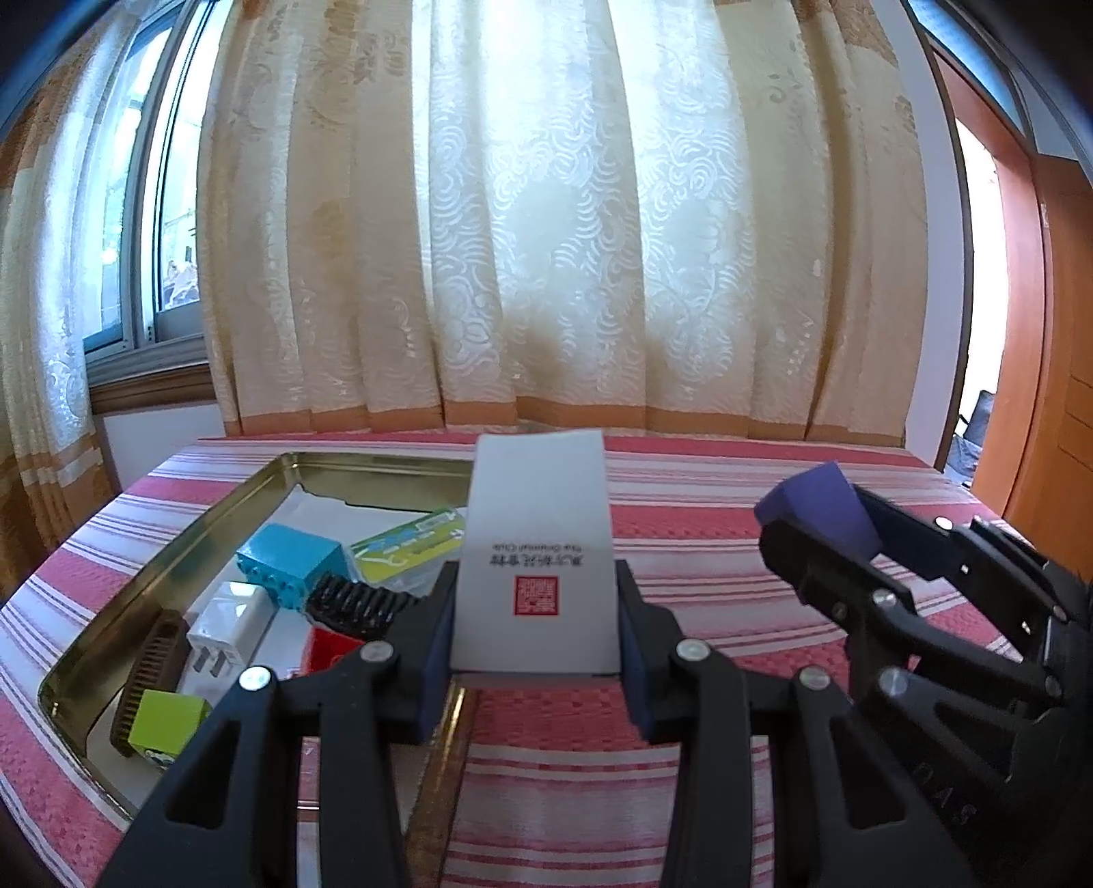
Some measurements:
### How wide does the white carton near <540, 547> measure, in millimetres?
Roughly 40 millimetres.

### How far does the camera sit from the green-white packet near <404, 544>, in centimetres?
23.4 centimetres.

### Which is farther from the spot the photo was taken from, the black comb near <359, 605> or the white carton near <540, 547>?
Farther: the black comb

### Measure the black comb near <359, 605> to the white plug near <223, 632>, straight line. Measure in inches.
Around 3.4 inches, point to point.

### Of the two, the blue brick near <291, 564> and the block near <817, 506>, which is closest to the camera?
The block is nearer.

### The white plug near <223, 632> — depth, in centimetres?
Roughly 15.7 centimetres from the viewpoint.

